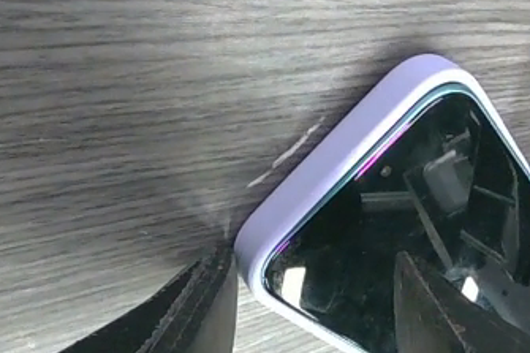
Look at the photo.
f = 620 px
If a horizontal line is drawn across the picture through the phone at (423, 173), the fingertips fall below it.
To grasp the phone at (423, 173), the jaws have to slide right.
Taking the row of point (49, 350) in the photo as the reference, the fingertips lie above it.
